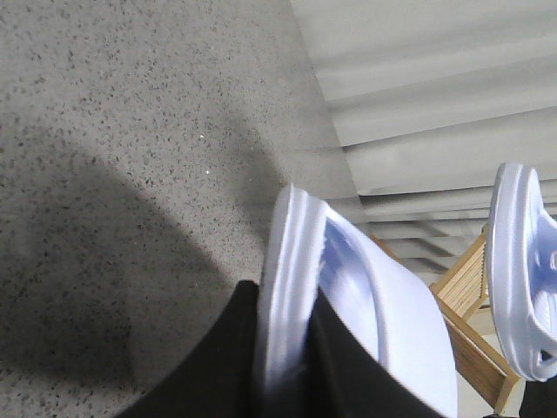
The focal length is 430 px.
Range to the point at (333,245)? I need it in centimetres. 15.2 cm.
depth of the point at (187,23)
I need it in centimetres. 32.0 cm.
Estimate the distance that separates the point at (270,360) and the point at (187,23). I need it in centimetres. 29.1 cm.
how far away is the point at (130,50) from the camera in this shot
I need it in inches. 10.1 in.
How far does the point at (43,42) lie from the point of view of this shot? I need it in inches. 7.9 in.
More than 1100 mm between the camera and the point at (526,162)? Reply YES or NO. NO.
